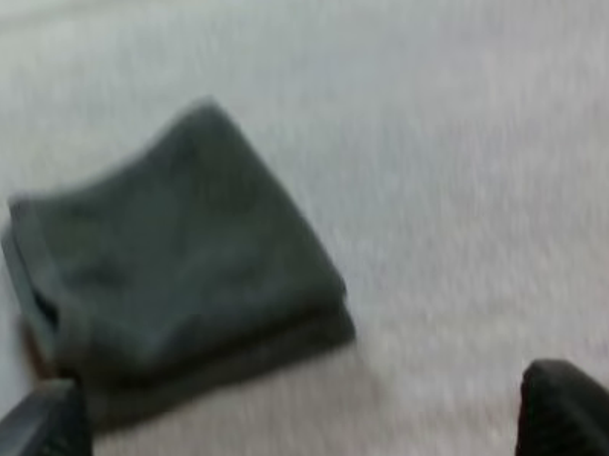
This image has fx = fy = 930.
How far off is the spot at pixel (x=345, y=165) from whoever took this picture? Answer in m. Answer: I'd say 0.552 meters.
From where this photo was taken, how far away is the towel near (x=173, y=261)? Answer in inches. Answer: Approximately 18.7 inches.
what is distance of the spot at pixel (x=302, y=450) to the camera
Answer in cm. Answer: It's 43.0 centimeters away.
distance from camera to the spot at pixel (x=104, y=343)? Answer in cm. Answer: The camera is 43.7 centimeters from the spot at pixel (x=104, y=343).
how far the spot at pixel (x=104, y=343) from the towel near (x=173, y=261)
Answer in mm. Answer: Roughly 60 millimeters.
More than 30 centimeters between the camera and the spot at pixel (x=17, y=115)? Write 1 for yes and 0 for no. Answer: 1
